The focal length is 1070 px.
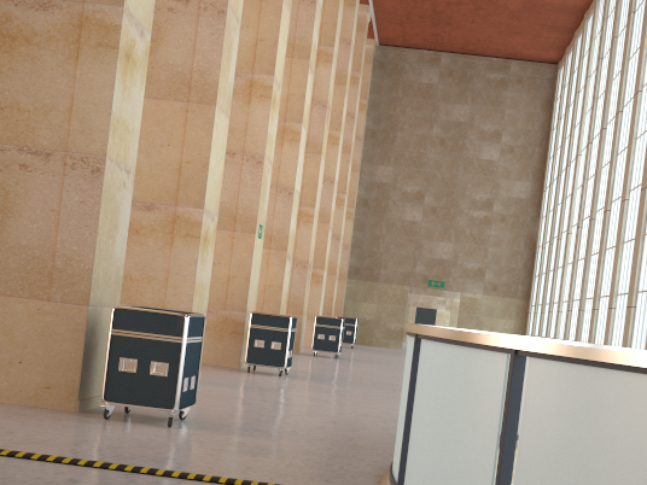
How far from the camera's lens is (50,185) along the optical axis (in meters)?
15.0

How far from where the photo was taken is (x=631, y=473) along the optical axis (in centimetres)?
651

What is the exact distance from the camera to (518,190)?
61.4 m

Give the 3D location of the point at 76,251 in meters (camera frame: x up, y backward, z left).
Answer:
(-0.14, -14.87, 3.38)

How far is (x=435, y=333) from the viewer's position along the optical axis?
30.0ft

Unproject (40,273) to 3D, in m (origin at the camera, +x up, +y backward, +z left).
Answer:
(-0.44, -14.93, 3.89)

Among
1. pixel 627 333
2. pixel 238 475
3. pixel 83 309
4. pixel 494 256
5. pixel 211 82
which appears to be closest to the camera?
pixel 238 475

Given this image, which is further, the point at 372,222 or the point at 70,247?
the point at 372,222

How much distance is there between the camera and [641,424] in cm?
651

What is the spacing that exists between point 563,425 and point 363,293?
5475 cm

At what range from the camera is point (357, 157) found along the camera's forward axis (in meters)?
61.2

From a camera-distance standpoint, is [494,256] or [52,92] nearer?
[52,92]

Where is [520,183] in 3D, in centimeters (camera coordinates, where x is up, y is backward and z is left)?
(335, -6146, -1137)

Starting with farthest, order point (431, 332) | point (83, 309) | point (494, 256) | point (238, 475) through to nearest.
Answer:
point (494, 256)
point (83, 309)
point (238, 475)
point (431, 332)

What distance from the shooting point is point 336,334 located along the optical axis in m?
39.8

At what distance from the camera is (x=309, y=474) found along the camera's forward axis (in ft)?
37.7

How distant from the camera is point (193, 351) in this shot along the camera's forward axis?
48.7 ft

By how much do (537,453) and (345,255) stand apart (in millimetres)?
53597

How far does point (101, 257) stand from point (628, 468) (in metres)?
10.0

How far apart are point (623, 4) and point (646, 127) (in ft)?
32.0

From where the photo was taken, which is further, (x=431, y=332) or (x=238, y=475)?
(x=238, y=475)

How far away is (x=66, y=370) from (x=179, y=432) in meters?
2.04

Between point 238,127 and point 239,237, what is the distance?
287 centimetres
